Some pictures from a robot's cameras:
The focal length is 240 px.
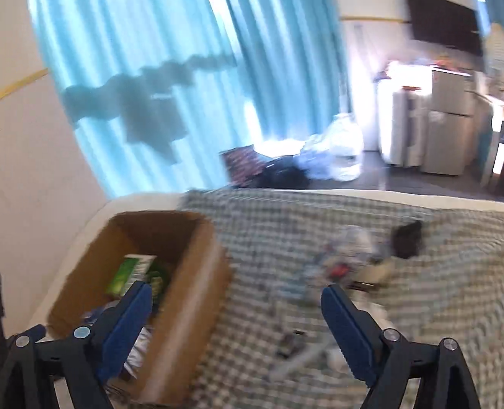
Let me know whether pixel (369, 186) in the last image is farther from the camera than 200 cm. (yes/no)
No
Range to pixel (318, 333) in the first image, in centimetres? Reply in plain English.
From where the picture was taken, pixel (318, 333) in the first image is about 30.3 cm away.
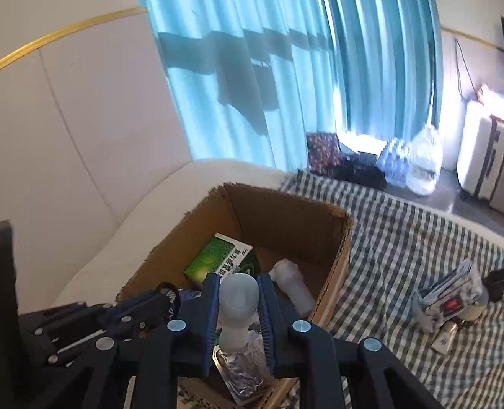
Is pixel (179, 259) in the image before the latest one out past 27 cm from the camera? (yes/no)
Yes
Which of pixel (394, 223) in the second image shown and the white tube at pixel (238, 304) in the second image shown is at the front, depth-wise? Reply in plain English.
Between the white tube at pixel (238, 304) in the second image shown and pixel (394, 223) in the second image shown, the nearer to the camera turns out to be the white tube at pixel (238, 304) in the second image shown.
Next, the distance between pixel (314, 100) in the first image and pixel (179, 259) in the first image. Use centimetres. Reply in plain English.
From pixel (314, 100) in the first image to pixel (179, 259) in the first image it is 189.9 cm.
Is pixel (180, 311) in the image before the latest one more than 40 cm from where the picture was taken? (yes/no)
No
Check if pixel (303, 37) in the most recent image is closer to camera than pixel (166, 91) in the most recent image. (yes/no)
No
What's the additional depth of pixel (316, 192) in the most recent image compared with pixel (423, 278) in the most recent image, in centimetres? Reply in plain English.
The extra depth of pixel (316, 192) in the most recent image over pixel (423, 278) in the most recent image is 20.1 cm.
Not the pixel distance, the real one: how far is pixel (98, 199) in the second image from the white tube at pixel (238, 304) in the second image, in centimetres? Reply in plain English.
From pixel (98, 199) in the second image to the white tube at pixel (238, 304) in the second image it is 60.1 cm.
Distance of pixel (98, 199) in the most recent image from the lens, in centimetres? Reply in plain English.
Looking through the camera, pixel (98, 199) in the most recent image is about 54.4 cm away.
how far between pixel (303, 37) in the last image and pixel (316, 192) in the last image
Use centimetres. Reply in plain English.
The distance of pixel (303, 37) in the last image from pixel (316, 192) in the last image is about 137.4 cm.
